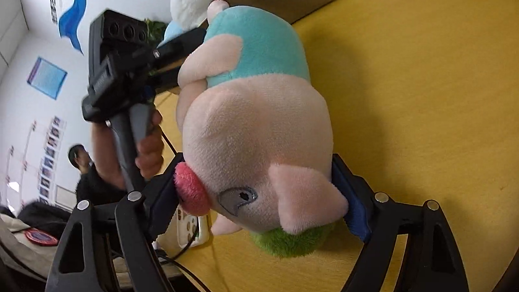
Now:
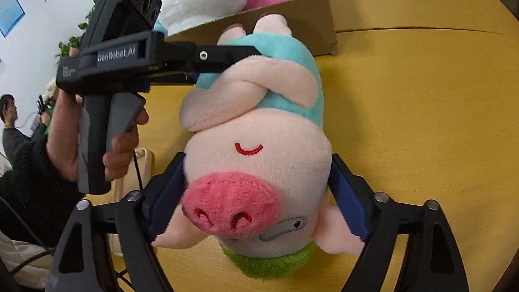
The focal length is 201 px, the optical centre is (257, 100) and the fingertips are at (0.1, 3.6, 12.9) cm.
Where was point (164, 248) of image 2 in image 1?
[219, 236]
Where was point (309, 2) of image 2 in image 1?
out of view
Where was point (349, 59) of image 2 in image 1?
out of view
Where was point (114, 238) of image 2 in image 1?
[180, 230]
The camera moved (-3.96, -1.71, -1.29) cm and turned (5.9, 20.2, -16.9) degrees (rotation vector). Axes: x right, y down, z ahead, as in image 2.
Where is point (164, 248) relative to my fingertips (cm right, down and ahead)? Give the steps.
In image 1: (219, 236)
Lens distortion: too large to triangulate
Depth by eye ~ 15.8 cm
Right of the camera ~ -10.3 cm
Down from the camera ~ 16.3 cm
Offset = (right, down, depth) - fingertips = (-10.3, 16.3, 15.8) - (0.1, 3.6, 12.9) = (-10.4, 12.7, 2.9) cm
Between the fingers? no
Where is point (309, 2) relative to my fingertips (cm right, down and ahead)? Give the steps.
In image 1: out of view, so can't triangulate
Depth by eye ~ 19.0 cm
Right of the camera ~ 5.5 cm
Down from the camera ~ -10.5 cm
Offset = (right, down, depth) - fingertips = (5.5, -10.5, 19.0) - (0.1, 3.6, 12.9) = (5.4, -14.1, 6.1) cm
Between the fingers? no
